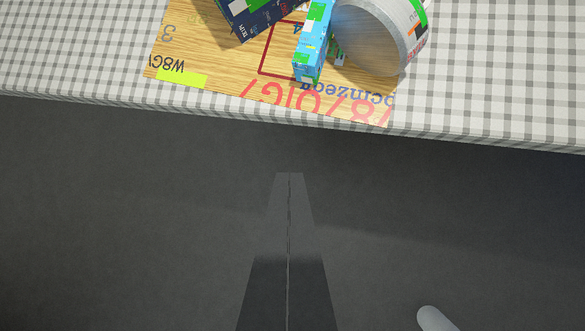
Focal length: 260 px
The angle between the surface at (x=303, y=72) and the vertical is 0°.
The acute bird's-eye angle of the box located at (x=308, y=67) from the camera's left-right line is 72°.
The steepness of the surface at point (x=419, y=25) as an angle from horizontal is 51°.
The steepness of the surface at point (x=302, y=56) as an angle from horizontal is 0°.
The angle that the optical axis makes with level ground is 78°.
